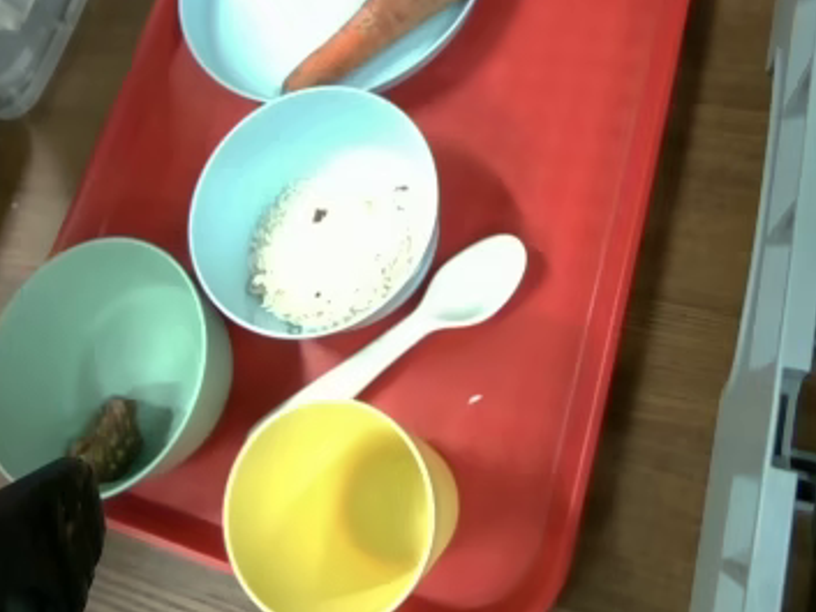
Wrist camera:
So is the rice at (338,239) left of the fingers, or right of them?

Left.

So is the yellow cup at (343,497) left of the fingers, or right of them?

Left.

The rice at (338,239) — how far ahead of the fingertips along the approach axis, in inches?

10 in.

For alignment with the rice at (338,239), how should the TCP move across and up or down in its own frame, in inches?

Left: 2 in; down: 3 in.

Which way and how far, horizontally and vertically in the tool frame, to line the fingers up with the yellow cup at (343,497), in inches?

Left: 2 in; down: 7 in.

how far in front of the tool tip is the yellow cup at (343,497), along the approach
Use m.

0.17 m.

